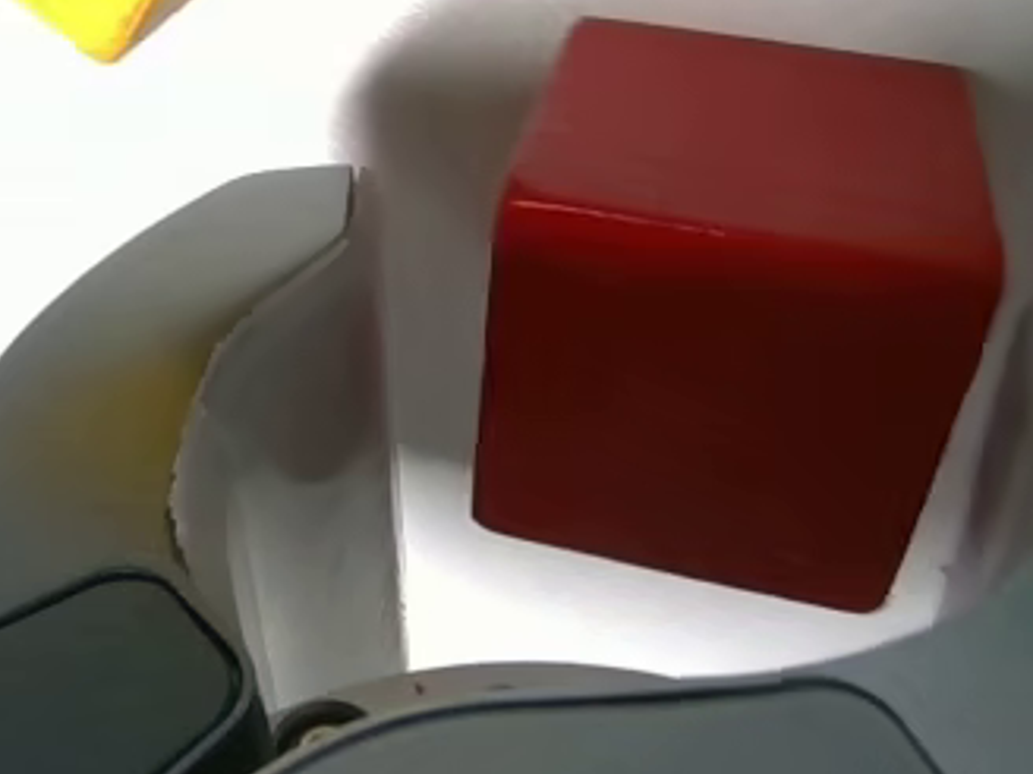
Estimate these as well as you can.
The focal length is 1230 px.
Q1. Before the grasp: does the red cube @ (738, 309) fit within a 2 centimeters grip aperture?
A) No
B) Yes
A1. A)

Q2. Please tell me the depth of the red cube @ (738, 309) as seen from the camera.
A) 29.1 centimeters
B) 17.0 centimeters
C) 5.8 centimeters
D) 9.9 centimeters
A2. D)

